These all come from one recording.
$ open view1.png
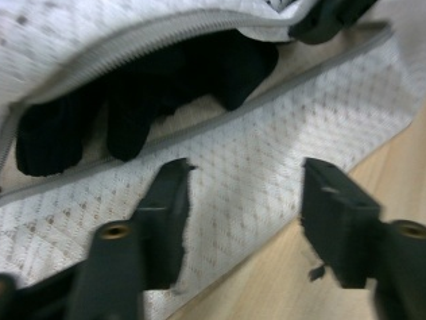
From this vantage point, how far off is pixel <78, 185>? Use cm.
13.4 cm
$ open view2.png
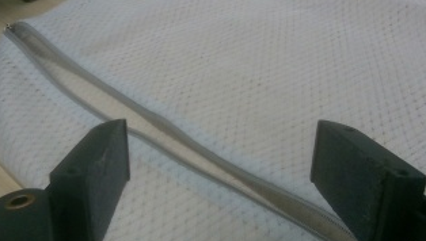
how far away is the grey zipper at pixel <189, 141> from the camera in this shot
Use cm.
19.3 cm
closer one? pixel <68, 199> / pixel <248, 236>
pixel <68, 199>
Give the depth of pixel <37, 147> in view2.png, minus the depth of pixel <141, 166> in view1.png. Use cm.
6.1 cm
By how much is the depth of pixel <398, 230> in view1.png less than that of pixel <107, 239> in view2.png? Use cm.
9.7 cm
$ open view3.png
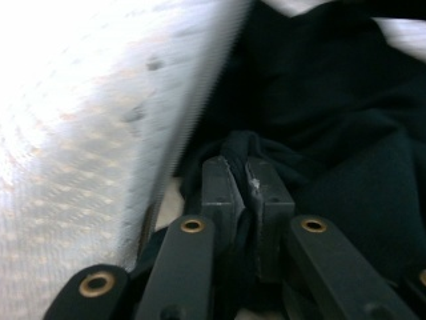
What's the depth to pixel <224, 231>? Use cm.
7.7 cm
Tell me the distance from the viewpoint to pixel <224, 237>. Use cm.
7.7 cm
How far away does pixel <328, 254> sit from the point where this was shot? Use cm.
6.3 cm
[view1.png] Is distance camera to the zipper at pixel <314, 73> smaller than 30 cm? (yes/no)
yes
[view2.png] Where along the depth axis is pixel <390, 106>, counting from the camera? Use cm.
21.5 cm
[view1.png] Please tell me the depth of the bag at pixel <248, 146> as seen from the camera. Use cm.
14.6 cm
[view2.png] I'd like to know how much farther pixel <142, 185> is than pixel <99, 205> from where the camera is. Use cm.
10.1 cm
